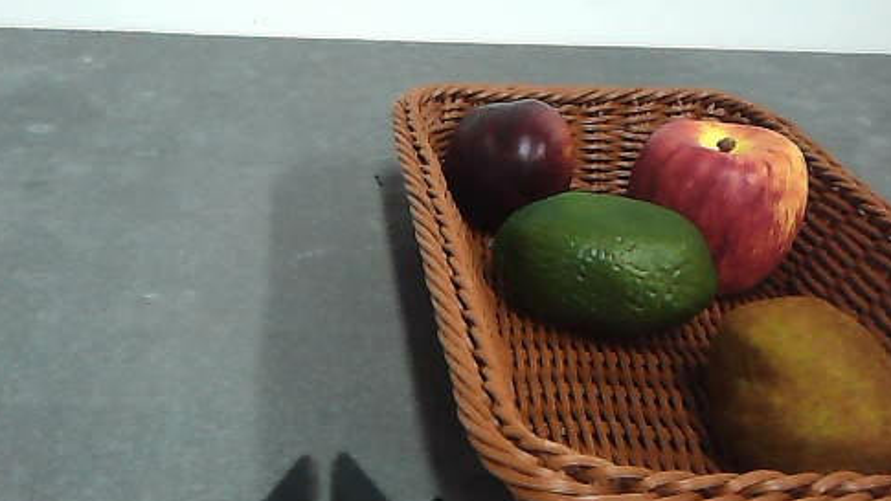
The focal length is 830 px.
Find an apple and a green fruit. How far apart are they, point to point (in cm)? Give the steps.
Apple: at (730, 177), depth ≈ 33.3 cm
Green fruit: at (592, 261), depth ≈ 31.1 cm
Gap across the image ≈ 7.0 cm
Depth gap = 33.3 - 31.1 = 2.2 cm
Total distance = √(gap across the image² + depth gap²) = √(7.0² + 2.2²) = 7.3 cm
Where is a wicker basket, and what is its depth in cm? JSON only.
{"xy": [588, 424], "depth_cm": 29.4}
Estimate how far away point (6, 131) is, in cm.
51.0
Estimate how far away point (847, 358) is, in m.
0.255
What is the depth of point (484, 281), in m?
0.361
